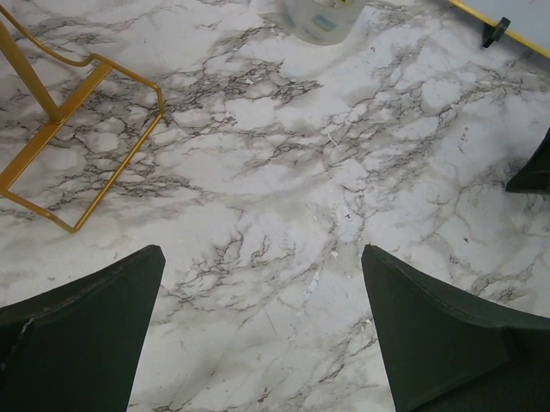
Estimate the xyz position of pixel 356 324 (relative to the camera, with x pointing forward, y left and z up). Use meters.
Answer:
(0.346, -0.081, -0.117)

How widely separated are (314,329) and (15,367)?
0.977 ft

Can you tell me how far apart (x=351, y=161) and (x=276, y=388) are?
25.6 cm

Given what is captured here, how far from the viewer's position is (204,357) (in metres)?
0.307

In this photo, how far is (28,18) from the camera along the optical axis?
36.0cm

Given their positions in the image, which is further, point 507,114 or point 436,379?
point 507,114

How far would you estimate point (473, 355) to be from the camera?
0.067m

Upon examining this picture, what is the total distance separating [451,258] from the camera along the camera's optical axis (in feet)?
1.287

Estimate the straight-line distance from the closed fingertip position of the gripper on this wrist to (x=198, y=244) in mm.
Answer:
198

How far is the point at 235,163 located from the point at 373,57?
25.0cm

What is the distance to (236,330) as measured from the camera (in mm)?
319

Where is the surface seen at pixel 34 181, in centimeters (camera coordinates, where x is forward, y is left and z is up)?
(31.5, 23.0, 2.7)

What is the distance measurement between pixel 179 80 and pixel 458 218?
0.369m

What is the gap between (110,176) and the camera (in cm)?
33.2

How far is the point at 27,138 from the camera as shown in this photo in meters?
0.325

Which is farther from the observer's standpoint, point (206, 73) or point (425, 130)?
point (425, 130)

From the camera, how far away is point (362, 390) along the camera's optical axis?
1.079 feet

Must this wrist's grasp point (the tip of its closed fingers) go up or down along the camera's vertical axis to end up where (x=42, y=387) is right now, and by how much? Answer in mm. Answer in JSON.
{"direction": "down", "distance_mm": 20}

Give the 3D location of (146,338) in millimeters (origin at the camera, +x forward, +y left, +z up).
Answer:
(300, 118, -115)

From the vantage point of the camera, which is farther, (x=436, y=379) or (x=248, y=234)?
(x=248, y=234)

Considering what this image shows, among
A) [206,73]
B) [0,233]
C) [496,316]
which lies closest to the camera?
[496,316]

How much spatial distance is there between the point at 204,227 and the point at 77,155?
0.474 feet

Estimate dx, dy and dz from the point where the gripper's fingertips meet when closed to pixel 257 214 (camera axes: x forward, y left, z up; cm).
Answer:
(20.6, 1.5, 1.5)

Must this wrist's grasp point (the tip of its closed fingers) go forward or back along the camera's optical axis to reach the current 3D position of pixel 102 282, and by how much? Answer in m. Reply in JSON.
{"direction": "back", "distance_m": 0.050}

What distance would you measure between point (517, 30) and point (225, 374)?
1.968 ft

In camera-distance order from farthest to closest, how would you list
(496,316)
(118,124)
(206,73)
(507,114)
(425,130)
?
(507,114)
(425,130)
(206,73)
(118,124)
(496,316)

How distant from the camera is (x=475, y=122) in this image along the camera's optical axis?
1.511 ft
